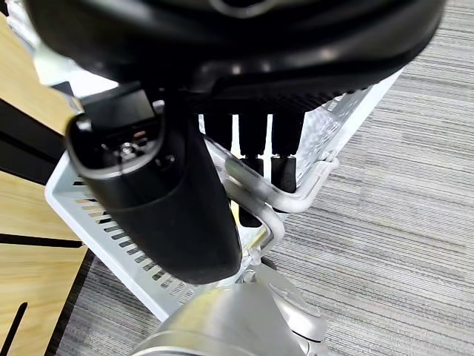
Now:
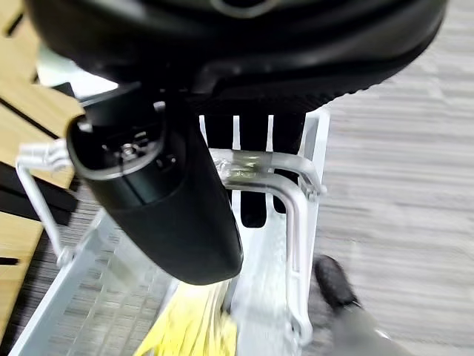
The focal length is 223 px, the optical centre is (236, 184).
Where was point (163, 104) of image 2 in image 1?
on the gripper
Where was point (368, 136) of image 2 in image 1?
[472, 156]
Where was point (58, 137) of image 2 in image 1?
hidden
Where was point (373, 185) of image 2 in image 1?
[473, 216]
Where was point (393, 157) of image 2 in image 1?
out of view
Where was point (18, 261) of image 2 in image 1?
[79, 244]
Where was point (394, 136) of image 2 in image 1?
out of view
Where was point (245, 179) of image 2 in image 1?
moved
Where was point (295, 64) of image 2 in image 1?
on the gripper
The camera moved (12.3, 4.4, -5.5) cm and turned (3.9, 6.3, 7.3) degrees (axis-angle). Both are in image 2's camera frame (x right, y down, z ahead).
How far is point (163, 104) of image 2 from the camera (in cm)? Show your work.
Same point in image 1: it moves with the camera, so can't triangulate
Depth by eye ≈ 5.6 cm
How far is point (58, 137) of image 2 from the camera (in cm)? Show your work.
Same point in image 1: hidden, so can't triangulate
Depth by eye ≈ 59.3 cm
